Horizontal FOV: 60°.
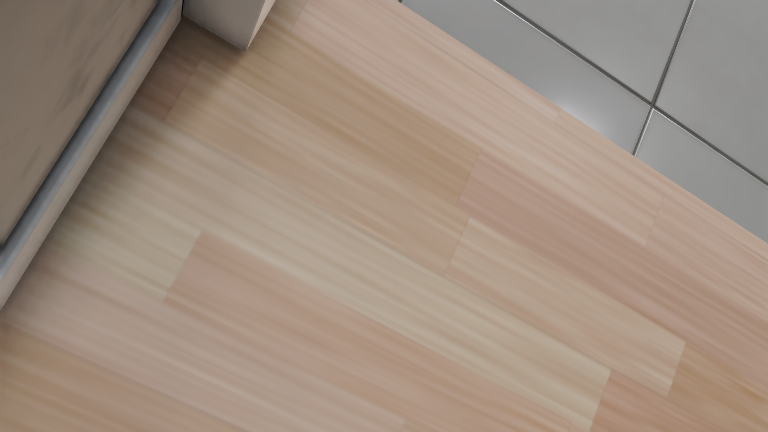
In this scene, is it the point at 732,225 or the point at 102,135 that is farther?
the point at 732,225

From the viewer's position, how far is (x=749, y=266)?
2.500ft

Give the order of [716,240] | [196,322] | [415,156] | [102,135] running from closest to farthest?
[102,135], [196,322], [415,156], [716,240]

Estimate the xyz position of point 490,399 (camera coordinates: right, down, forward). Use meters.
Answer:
(0.102, 0.176, 0.638)

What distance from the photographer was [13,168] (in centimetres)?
39.2

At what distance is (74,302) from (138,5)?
23.7 centimetres

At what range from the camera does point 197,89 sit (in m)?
0.58

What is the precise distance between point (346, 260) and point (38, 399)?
270 millimetres

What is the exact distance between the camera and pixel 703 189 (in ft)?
2.47

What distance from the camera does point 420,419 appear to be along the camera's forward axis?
0.61 meters

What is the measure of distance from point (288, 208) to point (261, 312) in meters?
0.09

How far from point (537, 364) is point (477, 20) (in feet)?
1.16

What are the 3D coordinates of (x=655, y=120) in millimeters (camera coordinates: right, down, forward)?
(302, -106, 742)

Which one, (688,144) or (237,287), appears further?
(688,144)

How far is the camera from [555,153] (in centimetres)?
69.3

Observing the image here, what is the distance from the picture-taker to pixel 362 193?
619mm

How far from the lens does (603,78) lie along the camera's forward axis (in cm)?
72.5

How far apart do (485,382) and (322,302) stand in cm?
17.8

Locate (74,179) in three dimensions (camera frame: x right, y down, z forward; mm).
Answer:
(-237, -28, 511)

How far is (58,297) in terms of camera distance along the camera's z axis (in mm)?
526

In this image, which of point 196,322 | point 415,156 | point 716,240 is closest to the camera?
point 196,322

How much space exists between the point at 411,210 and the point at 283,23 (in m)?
0.21

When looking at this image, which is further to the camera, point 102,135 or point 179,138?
point 179,138
